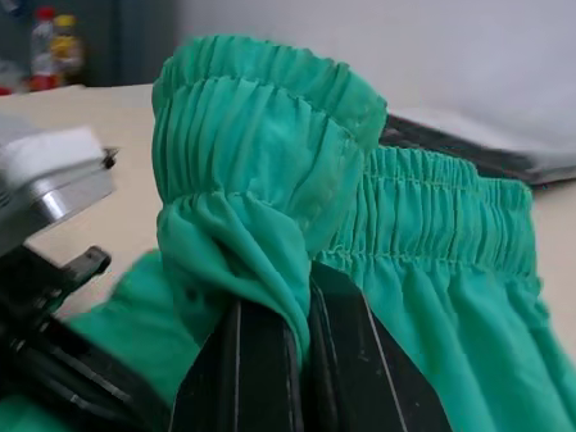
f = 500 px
Let me know the depth of the surface at [425, 246].
(1) 574 millimeters (2) 220 millimeters (3) 136 millimeters (4) 356 millimeters
(3) 136 millimeters
Compute the norm of the vector from the surface at [145, 383] to the surface at [208, 221].
(1) 133 millimeters (2) 43 millimeters (3) 76 millimeters
(1) 133 millimeters
Is the surface at [258, 300] farther from the camera than the surface at [402, 326], or is it the other way around?
(1) the surface at [258, 300] (2) the surface at [402, 326]
(2) the surface at [402, 326]
Of the surface at [145, 383] and the surface at [232, 277], which is a longer way from the camera?
(1) the surface at [145, 383] (2) the surface at [232, 277]
(1) the surface at [145, 383]
